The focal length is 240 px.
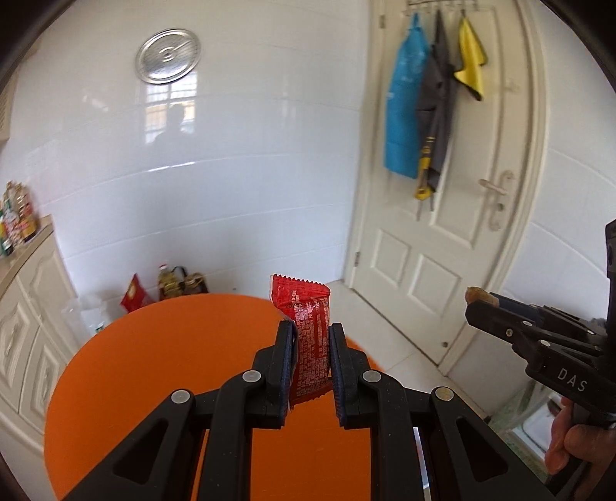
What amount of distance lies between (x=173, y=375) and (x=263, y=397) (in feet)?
1.08

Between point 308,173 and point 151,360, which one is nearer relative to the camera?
point 151,360

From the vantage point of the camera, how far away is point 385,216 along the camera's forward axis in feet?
4.39

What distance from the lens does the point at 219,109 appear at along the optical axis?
0.92 meters

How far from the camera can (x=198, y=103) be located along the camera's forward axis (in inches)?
33.64

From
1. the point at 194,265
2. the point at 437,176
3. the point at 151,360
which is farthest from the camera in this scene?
the point at 194,265

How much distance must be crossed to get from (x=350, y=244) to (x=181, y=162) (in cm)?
120.1

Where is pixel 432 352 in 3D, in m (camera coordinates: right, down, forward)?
(0.716, 0.508, 1.168)

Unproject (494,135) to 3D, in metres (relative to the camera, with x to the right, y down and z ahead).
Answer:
(0.746, -0.498, 0.632)

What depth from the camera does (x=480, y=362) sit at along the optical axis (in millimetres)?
875

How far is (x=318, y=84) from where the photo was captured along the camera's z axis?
105.0 cm

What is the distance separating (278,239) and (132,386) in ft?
3.97

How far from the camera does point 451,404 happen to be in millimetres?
52

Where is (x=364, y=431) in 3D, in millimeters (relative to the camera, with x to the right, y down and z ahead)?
(77, 222, 254)

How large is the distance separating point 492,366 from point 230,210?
153.3 cm

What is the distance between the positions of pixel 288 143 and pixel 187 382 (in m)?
1.18

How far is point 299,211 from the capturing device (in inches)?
55.12

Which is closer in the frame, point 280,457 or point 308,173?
point 280,457

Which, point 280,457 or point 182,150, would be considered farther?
point 182,150

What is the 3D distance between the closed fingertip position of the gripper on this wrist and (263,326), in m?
0.31

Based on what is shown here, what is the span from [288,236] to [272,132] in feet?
2.03

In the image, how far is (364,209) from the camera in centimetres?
149.7

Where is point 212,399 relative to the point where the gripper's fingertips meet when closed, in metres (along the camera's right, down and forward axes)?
(-0.029, 0.008, -0.067)

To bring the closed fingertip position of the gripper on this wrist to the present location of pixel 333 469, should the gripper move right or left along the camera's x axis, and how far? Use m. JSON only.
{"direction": "right", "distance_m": 0.035}

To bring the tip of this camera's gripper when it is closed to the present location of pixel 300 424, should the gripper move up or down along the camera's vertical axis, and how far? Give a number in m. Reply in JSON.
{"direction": "down", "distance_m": 0.177}

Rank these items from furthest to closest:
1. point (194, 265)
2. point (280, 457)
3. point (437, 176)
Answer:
point (194, 265) > point (437, 176) > point (280, 457)

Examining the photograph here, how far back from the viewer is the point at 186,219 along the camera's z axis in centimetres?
110.5
